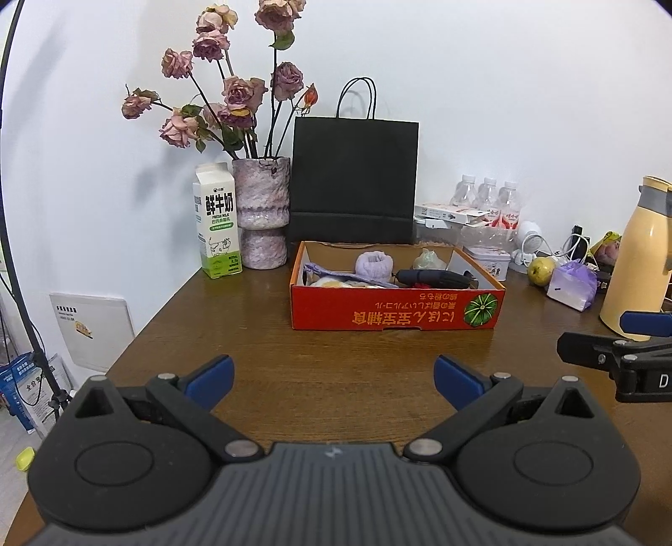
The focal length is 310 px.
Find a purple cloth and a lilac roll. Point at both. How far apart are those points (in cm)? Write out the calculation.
Purple cloth: pixel (324, 272), depth: about 51.6 cm
Lilac roll: pixel (375, 265), depth: about 57.4 cm
Offset across the image: about 9.2 cm
Depth offset = 57.4 - 51.6 = 5.8 cm
Total distance = sqrt(offset across the image^2 + depth offset^2) = sqrt(9.2^2 + 5.8^2) = 10.9 cm
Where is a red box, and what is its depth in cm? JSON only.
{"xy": [397, 309], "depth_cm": 44.2}
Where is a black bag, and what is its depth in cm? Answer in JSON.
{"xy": [355, 181], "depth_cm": 61.0}
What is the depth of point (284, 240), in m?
0.687
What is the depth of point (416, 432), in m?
0.282
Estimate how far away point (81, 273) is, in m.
0.802
